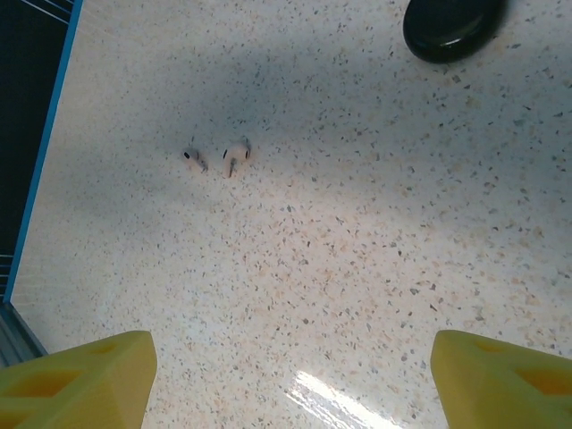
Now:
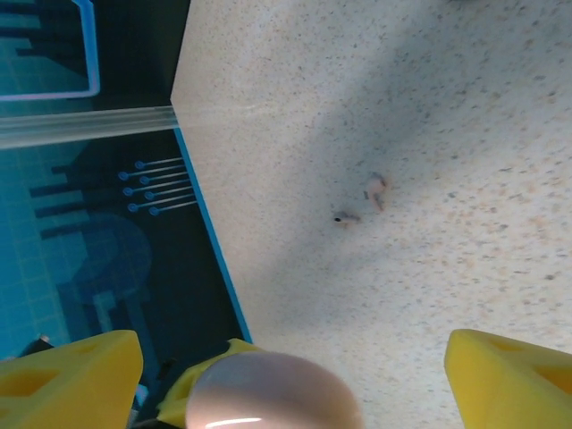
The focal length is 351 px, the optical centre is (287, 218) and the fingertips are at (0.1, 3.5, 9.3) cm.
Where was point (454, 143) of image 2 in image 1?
[322, 168]
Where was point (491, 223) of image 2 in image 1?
[299, 253]
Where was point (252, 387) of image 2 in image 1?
out of view
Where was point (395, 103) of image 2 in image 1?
[307, 94]
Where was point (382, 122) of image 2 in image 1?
[284, 101]
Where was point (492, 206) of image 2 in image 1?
[309, 240]
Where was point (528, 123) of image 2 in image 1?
[379, 197]
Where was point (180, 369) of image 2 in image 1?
out of view
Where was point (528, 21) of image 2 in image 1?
[437, 119]
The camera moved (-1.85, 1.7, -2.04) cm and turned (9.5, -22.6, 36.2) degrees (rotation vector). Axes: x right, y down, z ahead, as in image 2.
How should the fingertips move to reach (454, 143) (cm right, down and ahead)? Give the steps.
In image 1: (322, 168)
Lens distortion: small
Without the rotation = (322, 168) rotated by (-9.5, 22.6, -36.2) degrees = (441, 164)
Disparity in y = 164 - 143 = 21 px
Pixels from centre = 164 - 218 = -54 px
Depth = (focal length * move down - pixels from centre * move ahead) / disparity = (351 * 1.7 - (-54) * (-2.04)) / 21 = (596.7 - 110.16) / 21 = 486.54 / 21 = 23.2 cm
Right of the camera = (x - centre x) * depth / focal length = (454 - 287) * 23.2 / 351 = 11.0 cm
Down from the camera = (y - centre y) * depth / focal length = (143 - 218) * 23.2 / 351 = -5.0 cm
Offset = (right, down, depth) - fingertips = (11.0, -5.0, 23.2) - (0.1, 3.5, 9.3) = (10.9, -8.5, 13.9) cm
Would closing now pinch that exact spot? no
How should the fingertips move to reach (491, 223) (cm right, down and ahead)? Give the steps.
In image 1: (299, 253)
Lens distortion: small
Without the rotation = (299, 253) rotated by (-9.5, 22.6, -36.2) degrees = (482, 254)
Disparity in y = 254 - 223 = 31 px
Pixels from centre = 254 - 218 = 36 px
Depth = (focal length * move down - pixels from centre * move ahead) / disparity = (351 * 1.7 - 36 * (-2.04)) / 31 = (596.7 - (-73.44)) / 31 = 670.14 / 31 = 21.6 cm
Right of the camera: about 12.7 cm
Down from the camera: about 0.4 cm
Offset = (right, down, depth) - fingertips = (12.7, 0.4, 21.6) - (0.1, 3.5, 9.3) = (12.6, -3.1, 12.3) cm
Would closing now pinch that exact spot? no
